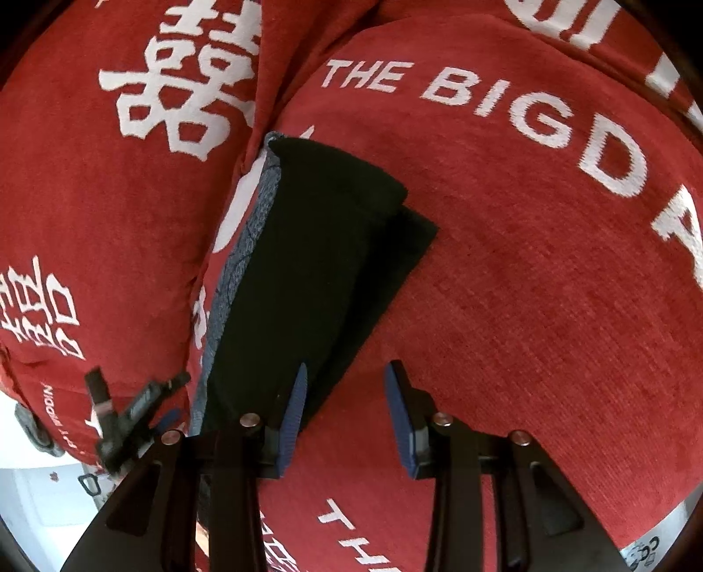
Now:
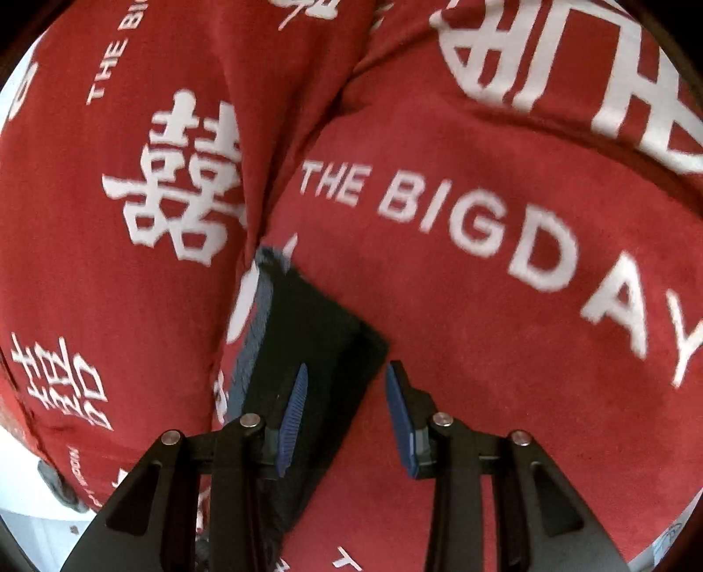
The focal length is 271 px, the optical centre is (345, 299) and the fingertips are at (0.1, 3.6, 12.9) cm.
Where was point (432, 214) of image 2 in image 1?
[489, 104]
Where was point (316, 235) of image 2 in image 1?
[342, 119]
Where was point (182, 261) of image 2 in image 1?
[174, 153]
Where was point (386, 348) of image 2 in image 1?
[430, 236]
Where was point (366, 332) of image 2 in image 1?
[406, 213]
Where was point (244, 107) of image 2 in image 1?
[272, 4]
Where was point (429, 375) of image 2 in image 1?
[484, 269]
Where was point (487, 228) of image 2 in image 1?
[553, 124]
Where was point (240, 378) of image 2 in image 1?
[226, 286]
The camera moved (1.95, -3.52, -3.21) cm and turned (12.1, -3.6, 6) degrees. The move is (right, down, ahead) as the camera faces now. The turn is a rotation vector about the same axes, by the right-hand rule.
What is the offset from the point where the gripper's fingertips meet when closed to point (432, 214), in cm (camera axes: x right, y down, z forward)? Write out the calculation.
Same point in image 1: (489, 104)
Lens distortion: too large to triangulate
Depth ≈ 13.7 cm
Right of the camera ≈ 4.7 cm
Down from the camera ≈ -4.6 cm
From the fingertips = (right, down, depth) - fingertips = (4.7, -4.6, 13.7) - (0.1, 3.6, 12.9) = (4.6, -8.2, 0.8) cm
Between the fingers? no
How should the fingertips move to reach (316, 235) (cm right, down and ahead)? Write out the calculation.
Same point in image 1: (342, 119)
Lens distortion: too large to triangulate
Depth ≈ 21.4 cm
Right of the camera ≈ -2.4 cm
Down from the camera ≈ -5.2 cm
From the fingertips = (right, down, depth) - fingertips = (-2.4, -5.2, 21.4) - (0.1, 3.6, 12.9) = (-2.5, -8.8, 8.5) cm
Between the fingers? no
